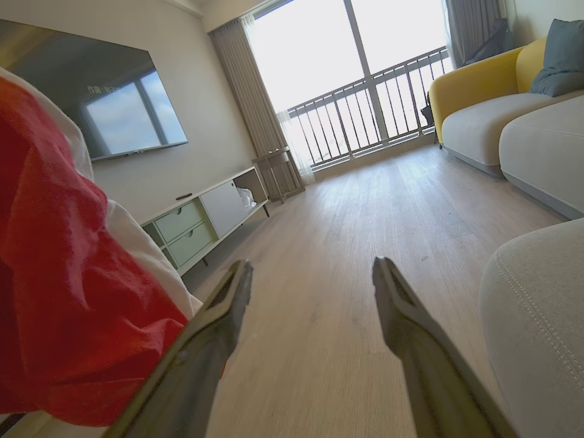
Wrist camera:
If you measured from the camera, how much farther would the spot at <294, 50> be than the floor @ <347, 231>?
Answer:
That's about 1.50 m.
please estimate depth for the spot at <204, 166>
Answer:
Estimated at 2.60 m.
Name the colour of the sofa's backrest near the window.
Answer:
Yellow.
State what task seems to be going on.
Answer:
The gripper is open and pointed across a living room with nothing between its jaws, so the exact task isn't clear.
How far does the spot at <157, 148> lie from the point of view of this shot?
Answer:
The depth is 2.06 m.
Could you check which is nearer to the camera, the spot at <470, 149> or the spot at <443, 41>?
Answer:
It's the spot at <470, 149>.
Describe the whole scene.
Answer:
This is a tilted view of a bright living room with a wood-look floor, seen past the two open jaws of a gripper. A wall-mounted TV hangs above a low cabinet on the left, and a grey and yellow sofa stands on the right. Large windows with a railing and curtains are at the far end, and red and white fabric fills the left edge.
